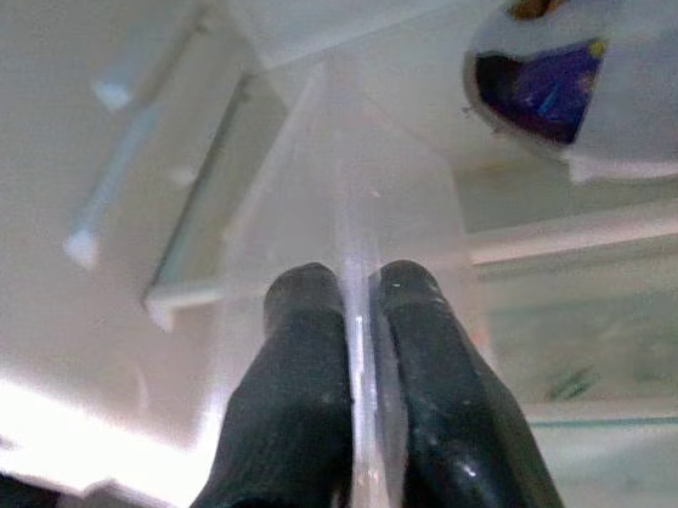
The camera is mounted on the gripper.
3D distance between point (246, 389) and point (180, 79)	30.6 centimetres
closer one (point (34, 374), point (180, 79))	point (34, 374)
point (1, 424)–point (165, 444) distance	9.5 centimetres
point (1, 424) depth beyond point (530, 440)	13.5 centimetres
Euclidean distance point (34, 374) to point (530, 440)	21.9 centimetres
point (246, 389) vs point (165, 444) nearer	point (246, 389)
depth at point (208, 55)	35.2 centimetres
